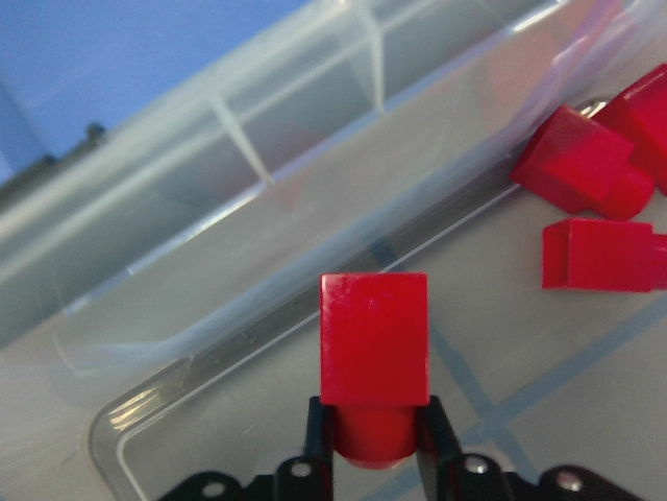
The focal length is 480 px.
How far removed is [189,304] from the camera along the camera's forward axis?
6.22 inches

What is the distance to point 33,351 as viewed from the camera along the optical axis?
11.7 cm

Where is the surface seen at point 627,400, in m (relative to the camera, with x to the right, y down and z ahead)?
(0.143, 0.073, 0.237)

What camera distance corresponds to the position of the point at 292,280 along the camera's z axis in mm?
231

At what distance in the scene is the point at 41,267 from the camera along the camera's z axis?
0.085 metres

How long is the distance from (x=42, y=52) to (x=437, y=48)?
251 millimetres

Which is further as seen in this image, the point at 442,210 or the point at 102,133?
the point at 442,210

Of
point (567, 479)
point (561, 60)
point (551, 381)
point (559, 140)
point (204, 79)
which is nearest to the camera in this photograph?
point (204, 79)

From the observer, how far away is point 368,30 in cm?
8.2

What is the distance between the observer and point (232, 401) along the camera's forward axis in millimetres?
241

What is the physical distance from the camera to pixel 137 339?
0.162m

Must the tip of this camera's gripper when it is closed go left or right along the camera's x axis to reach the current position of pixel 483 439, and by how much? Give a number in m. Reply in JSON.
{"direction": "right", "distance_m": 0.060}

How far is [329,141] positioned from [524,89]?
0.279 feet

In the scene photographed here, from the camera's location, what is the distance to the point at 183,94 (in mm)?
81

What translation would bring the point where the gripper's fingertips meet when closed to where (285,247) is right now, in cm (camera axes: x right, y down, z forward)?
(-3.0, -5.9, 0.2)

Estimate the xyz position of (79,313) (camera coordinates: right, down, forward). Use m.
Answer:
(-0.059, 0.014, 0.112)

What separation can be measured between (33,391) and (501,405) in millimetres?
200

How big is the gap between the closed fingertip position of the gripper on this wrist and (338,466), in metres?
0.092

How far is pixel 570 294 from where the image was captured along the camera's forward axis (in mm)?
241

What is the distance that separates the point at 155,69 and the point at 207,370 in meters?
0.160

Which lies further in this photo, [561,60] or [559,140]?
[559,140]

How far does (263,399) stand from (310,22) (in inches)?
7.78

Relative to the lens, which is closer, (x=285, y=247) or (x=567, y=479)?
(x=567, y=479)

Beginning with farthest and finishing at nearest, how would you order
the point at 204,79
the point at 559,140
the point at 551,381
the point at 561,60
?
the point at 551,381 → the point at 559,140 → the point at 561,60 → the point at 204,79

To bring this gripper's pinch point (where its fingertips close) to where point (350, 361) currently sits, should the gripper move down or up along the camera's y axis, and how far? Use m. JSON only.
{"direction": "up", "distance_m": 0.026}

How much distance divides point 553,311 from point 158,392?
0.662 ft

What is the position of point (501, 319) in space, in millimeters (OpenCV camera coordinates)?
(83, 34, 242)
